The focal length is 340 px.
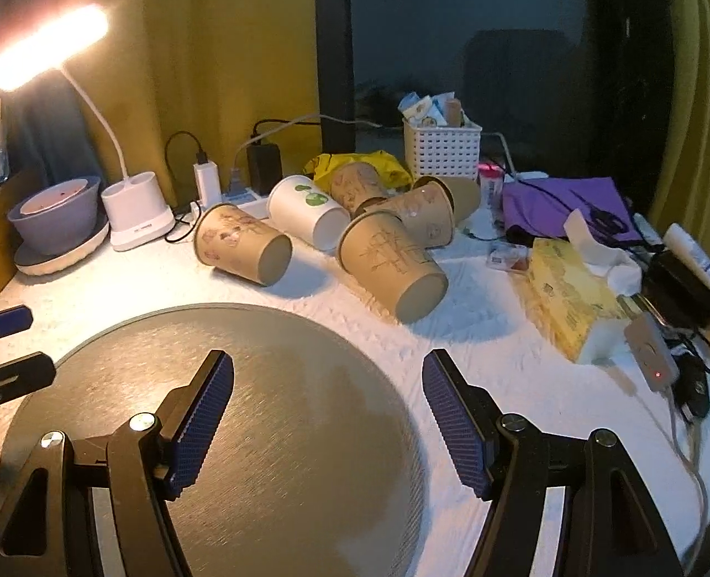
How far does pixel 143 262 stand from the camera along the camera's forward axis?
0.36 m

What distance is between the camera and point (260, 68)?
0.37 metres

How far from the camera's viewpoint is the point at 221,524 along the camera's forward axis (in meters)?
0.14

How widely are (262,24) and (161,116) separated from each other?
0.633 ft

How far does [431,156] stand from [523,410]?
338mm

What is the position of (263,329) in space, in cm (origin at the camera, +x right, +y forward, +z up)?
(-7.4, 27.2, -3.4)

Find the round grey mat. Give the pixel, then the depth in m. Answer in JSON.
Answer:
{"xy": [278, 400], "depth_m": 0.217}

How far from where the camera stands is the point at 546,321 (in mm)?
267

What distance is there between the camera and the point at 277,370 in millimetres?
238

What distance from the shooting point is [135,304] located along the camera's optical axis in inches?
11.69

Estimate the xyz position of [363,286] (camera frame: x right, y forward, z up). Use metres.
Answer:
(0.007, 0.296, 0.002)

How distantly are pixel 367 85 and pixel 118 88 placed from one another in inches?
16.08

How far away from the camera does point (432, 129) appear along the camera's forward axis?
39.8 cm

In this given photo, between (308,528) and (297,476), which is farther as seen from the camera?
(297,476)

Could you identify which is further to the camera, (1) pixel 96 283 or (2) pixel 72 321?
(1) pixel 96 283

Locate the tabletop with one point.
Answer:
(471, 372)

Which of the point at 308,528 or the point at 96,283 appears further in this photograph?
the point at 96,283

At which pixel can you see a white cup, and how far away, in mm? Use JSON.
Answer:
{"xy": [308, 212], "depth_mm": 350}

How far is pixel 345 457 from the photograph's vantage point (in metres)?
0.18

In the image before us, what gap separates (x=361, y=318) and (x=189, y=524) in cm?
20.6
